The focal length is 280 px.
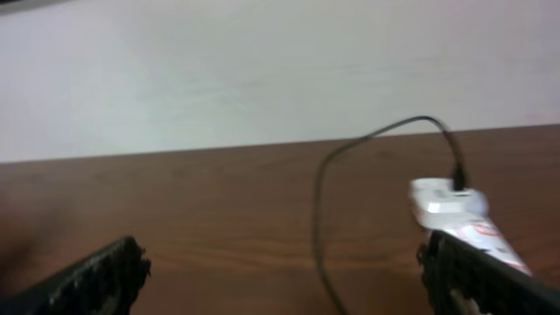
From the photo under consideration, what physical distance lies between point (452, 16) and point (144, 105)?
0.631m

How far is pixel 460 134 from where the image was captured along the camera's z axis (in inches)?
21.18

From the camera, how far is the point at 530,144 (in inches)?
18.47

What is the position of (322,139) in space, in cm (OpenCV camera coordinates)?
(9.7, -3.6, 61.3)

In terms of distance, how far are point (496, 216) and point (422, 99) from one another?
10.58 inches

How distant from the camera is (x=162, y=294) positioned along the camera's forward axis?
1.080 ft

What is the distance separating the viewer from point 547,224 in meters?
0.326

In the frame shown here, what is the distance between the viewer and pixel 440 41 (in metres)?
0.494

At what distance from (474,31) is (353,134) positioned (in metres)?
0.270

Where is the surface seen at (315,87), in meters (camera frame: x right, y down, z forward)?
(0.075, -0.135, 0.563)

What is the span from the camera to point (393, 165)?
477mm

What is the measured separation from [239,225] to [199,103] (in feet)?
1.042

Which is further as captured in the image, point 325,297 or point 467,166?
point 467,166

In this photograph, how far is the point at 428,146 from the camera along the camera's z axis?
1.680 ft

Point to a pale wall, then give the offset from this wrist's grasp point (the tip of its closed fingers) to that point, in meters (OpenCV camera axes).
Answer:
[263,70], offset (-0.027, -0.205, 0.468)

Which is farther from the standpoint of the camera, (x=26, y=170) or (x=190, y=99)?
(x=26, y=170)

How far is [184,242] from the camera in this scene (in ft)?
1.313

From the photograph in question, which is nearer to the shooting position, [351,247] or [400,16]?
[351,247]
